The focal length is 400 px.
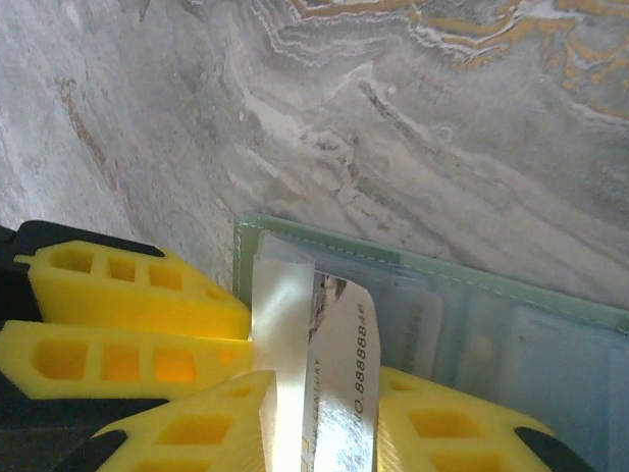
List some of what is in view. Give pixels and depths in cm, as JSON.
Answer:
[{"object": "white credit card", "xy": [349, 338], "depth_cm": 8.1}]

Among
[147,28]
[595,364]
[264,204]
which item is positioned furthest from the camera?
[147,28]

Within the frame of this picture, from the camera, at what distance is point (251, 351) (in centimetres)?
11.1

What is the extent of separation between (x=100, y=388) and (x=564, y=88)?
10.7 centimetres

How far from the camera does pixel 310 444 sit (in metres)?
0.089

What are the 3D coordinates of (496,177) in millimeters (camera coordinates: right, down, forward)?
(37, -12, 81)

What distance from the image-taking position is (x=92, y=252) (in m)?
0.114

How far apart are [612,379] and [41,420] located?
102mm

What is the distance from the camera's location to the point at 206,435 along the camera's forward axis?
0.073 m

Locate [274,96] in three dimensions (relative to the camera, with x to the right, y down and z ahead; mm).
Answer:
(-12, -41, 117)

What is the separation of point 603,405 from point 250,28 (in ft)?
0.421

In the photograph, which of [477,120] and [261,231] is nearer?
[477,120]

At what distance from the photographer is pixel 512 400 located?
3.22 inches

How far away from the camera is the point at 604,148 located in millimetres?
69

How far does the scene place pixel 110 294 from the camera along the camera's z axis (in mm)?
106

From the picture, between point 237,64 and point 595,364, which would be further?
point 237,64

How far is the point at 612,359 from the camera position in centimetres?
7.1

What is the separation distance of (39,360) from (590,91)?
0.119 meters
